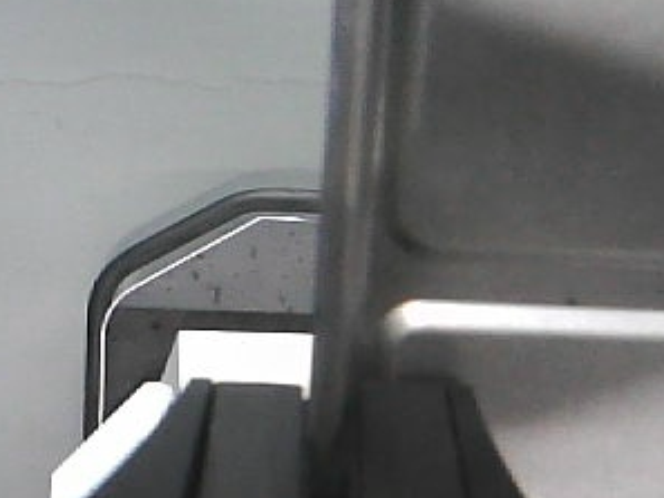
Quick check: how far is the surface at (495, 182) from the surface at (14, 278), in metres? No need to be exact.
0.87 meters
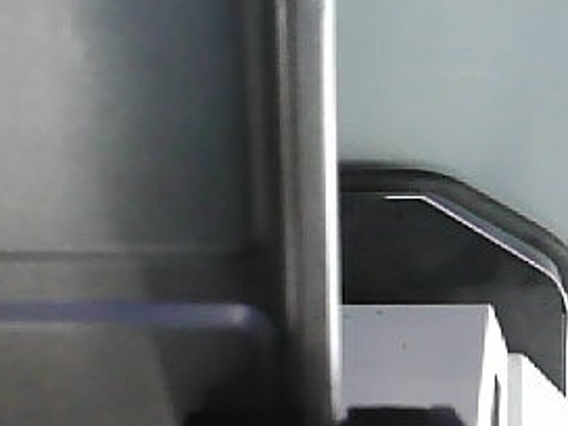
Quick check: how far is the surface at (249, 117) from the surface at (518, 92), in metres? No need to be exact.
0.85 meters
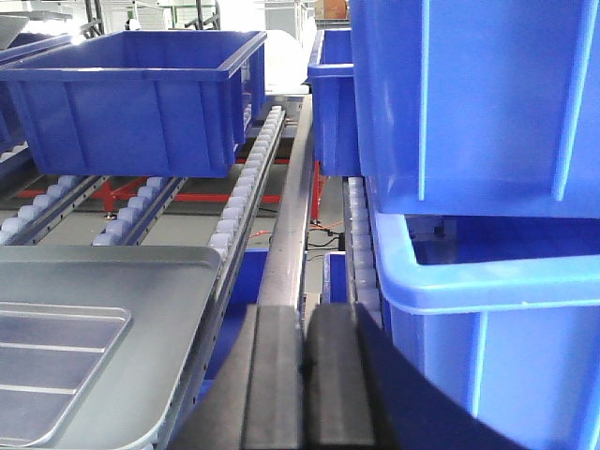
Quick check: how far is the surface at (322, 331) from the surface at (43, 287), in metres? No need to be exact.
0.46 meters
